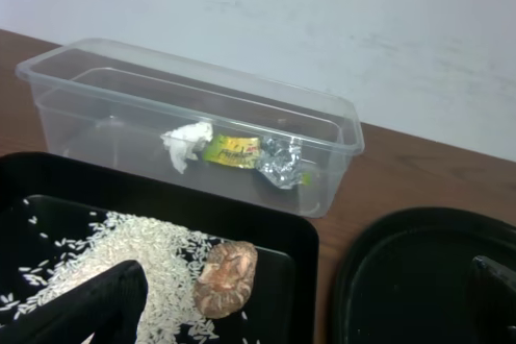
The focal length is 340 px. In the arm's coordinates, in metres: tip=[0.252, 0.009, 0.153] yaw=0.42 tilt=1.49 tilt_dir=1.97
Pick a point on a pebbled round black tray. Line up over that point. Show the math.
Pebbled round black tray: at (400, 303)
Where the gripper would land: below the image
Offset right in the image ≈ 0.131 m
Offset up in the image ≈ 0.124 m
Image right, in the arm's axes = (cos(yaw), sin(yaw)) = (cos(0.42), sin(0.42)) = (0.913, 0.408)
Image up, in the arm's axes = (-sin(yaw), cos(yaw)) = (-0.408, 0.913)
Move = offset right × image right + offset up × image up = 0.131 × (0.913, 0.408) + 0.124 × (-0.408, 0.913) = (0.069, 0.167) m
Target = tip + move = (0.252, 0.009) + (0.069, 0.167) = (0.321, 0.176) m
Distance to move = √(0.069² + 0.167²) = 0.181 m
Lined up to begin with (within 0.02 m)? 0.181 ≥ 0.02, so no
